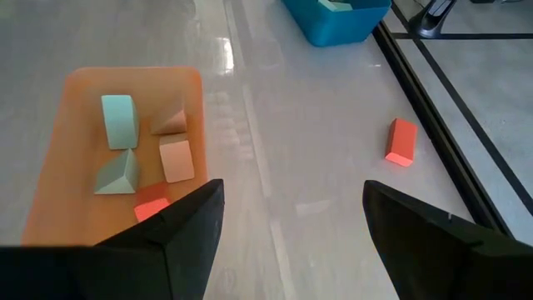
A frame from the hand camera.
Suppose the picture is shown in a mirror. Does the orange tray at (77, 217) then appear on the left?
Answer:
no
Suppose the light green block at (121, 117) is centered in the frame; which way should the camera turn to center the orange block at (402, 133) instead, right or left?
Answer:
right
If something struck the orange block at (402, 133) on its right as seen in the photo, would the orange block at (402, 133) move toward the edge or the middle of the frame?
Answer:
the middle
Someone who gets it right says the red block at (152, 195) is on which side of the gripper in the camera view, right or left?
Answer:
left
